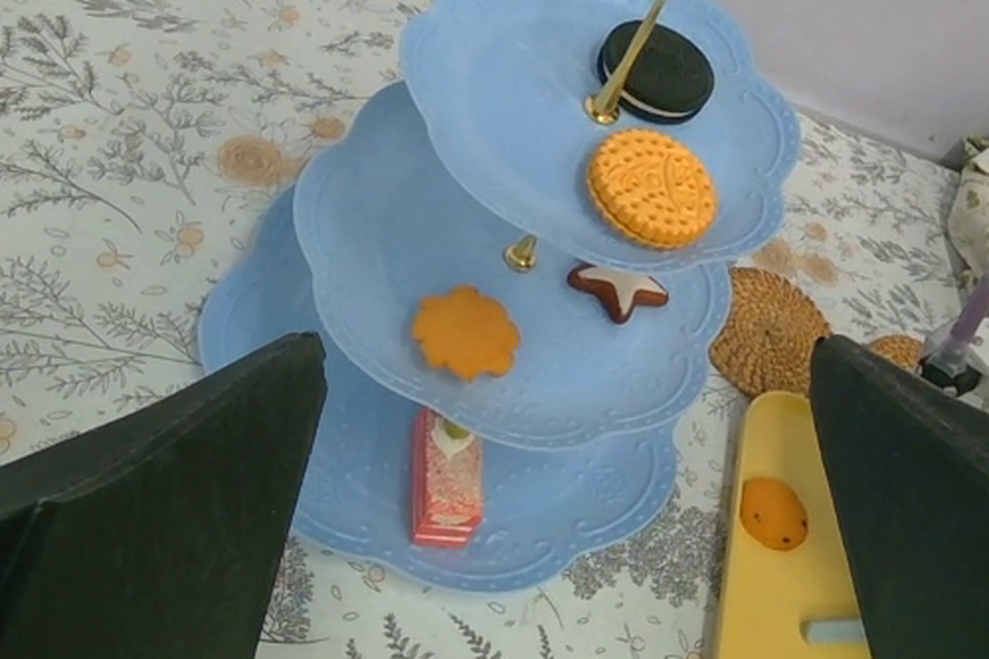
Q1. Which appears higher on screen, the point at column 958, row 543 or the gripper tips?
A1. the gripper tips

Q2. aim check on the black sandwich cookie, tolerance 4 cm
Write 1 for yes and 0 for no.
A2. 0

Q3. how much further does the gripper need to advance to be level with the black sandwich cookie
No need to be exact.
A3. 18 cm

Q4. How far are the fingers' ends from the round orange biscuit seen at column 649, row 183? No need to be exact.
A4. 15 cm

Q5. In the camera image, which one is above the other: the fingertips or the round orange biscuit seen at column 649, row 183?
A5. the round orange biscuit seen at column 649, row 183

